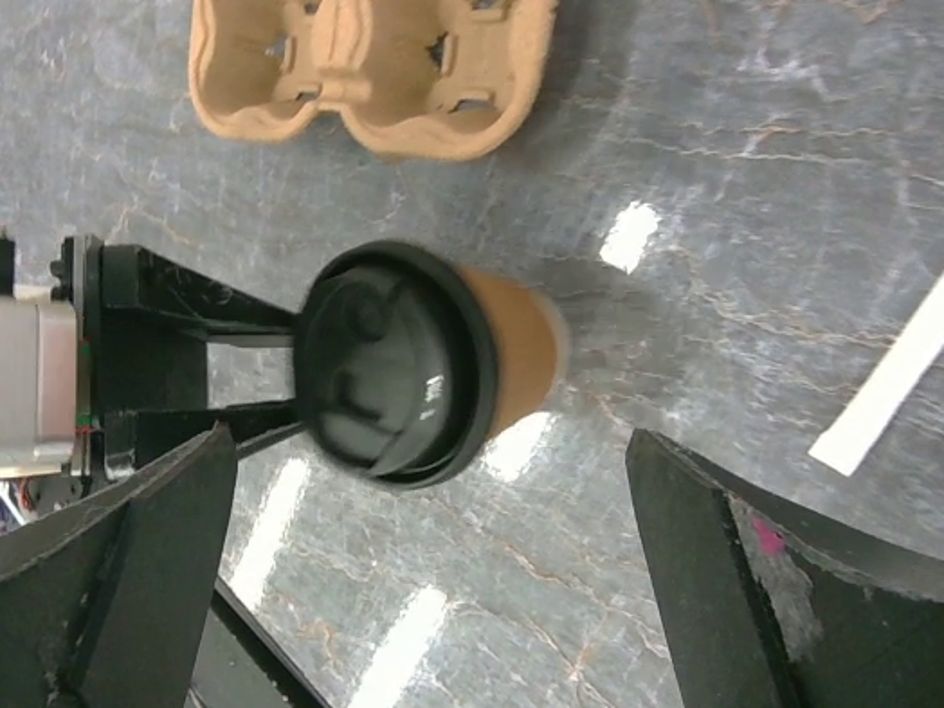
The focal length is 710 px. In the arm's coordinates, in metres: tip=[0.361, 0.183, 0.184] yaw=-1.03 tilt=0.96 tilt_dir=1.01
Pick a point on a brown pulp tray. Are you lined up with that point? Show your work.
Brown pulp tray: at (413, 33)
Where the gripper would land if lowered straight down: (660, 383)
Gap right in the image ≈ -0.108 m
Gap up in the image ≈ 0.160 m
Image right, in the arm's axes = (cos(yaw), sin(yaw)) = (cos(-1.03), sin(-1.03)) = (0.515, -0.857)
Image up, in the arm's axes = (-sin(yaw), cos(yaw)) = (0.857, 0.515)
Move = gap right × image right + gap up × image up = -0.108 × (0.515, -0.857) + 0.160 × (0.857, 0.515) = (0.081, 0.175) m
Goal = tip + move = (0.361, 0.183) + (0.081, 0.175) = (0.442, 0.358) m
Length of the move = √(0.081² + 0.175²) = 0.193 m
Lined up (within 0.02 m)? 0.193 ≥ 0.02, so no
